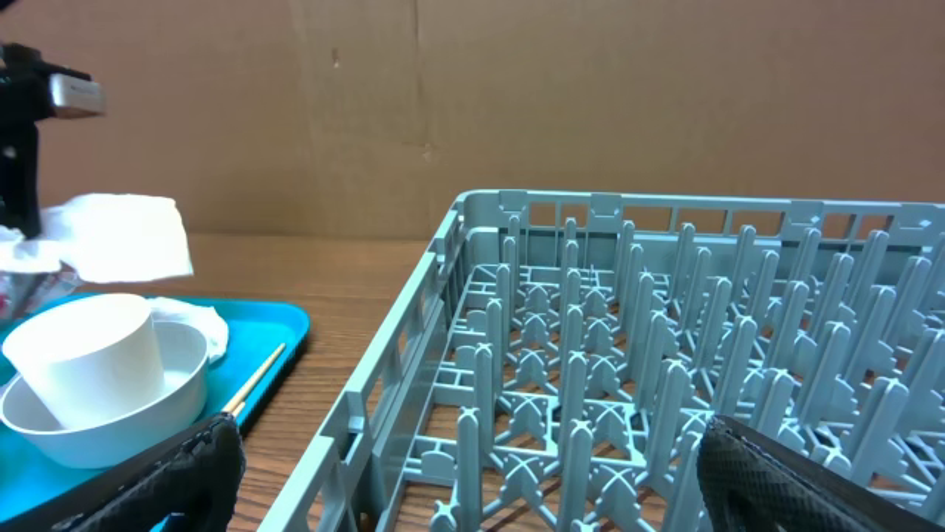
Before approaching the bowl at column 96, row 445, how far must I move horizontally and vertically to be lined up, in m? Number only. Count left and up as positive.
(0.226, -0.148)

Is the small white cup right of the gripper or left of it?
left

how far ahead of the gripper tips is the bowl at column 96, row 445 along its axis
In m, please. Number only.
0.142

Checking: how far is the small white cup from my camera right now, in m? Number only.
0.282

